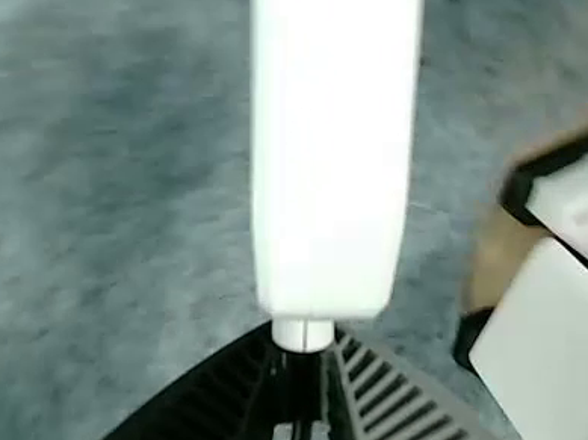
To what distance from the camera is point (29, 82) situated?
0.144 m

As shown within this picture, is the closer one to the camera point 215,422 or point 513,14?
point 215,422

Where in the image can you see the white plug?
(334, 133)

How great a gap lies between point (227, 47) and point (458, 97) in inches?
2.33

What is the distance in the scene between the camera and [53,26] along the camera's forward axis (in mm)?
140

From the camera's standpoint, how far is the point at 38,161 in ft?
0.501

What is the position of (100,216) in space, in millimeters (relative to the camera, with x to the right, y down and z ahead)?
(-45, -1, 163)

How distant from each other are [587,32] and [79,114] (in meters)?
0.123

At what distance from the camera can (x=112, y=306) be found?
0.575 feet

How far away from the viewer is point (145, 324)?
18.0cm

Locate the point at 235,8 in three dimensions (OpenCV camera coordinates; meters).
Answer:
(-0.012, -0.045, 0.147)

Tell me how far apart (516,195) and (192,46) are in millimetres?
98

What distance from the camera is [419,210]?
184 millimetres

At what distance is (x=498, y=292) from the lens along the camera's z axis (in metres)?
0.208

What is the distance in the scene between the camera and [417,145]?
0.174 m

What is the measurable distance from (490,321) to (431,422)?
113mm

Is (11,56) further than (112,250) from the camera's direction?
No

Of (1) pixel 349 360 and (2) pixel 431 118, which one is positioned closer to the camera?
(1) pixel 349 360
